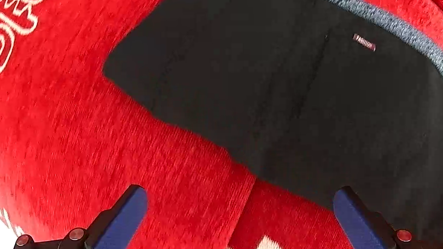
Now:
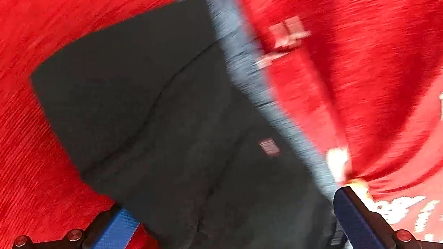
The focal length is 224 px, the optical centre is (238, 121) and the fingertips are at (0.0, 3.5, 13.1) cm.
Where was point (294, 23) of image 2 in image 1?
out of view
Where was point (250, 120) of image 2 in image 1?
[333, 19]
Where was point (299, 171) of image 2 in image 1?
[413, 59]
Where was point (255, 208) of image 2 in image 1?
[365, 109]
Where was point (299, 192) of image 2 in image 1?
[420, 83]
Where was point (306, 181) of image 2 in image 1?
[426, 70]
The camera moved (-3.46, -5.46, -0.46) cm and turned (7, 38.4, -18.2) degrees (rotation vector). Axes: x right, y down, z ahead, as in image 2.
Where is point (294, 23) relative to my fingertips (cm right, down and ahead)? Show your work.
Same point in image 1: out of view, so can't triangulate
Depth by eye: about 27.0 cm
Right of the camera: about 7.5 cm
Down from the camera: about -12.9 cm
From the fingertips = (right, down, depth) - fingertips = (7.5, -12.9, 27.0) - (0.0, 3.5, 13.1) = (7.5, -16.4, 13.9) cm
Would the fingertips close on that exact spot? no
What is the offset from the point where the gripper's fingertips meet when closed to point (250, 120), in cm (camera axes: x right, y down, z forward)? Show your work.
Same point in image 1: (333, 19)
Lens distortion: too large to triangulate
Depth by eye: about 20.3 cm
Right of the camera = (x - centre x) * depth / focal length = (250 - 238) * 20.3 / 224 = 1.1 cm
Down from the camera = (y - centre y) * depth / focal length = (120 - 121) * 20.3 / 224 = -0.1 cm
From the fingertips = (right, down, depth) - fingertips = (1.1, -0.1, 20.3) - (0.0, 3.5, 13.1) = (1.1, -3.6, 7.2) cm
Would the fingertips close on that exact spot? no
